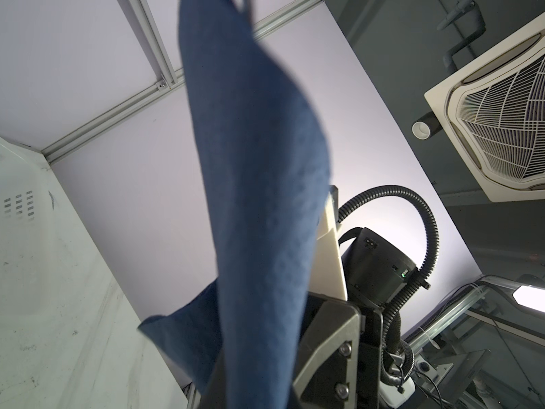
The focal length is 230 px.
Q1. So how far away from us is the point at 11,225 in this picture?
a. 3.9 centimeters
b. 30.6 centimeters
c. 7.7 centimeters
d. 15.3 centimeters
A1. b.

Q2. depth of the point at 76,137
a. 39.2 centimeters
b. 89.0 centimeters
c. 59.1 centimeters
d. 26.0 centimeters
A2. c.

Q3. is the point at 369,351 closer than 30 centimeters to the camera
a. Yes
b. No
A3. a.

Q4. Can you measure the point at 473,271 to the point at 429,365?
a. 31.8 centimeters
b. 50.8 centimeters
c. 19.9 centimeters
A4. a.

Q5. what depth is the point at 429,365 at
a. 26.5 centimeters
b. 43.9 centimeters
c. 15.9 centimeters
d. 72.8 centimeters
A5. d.

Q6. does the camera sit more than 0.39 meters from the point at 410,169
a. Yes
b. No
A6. a.

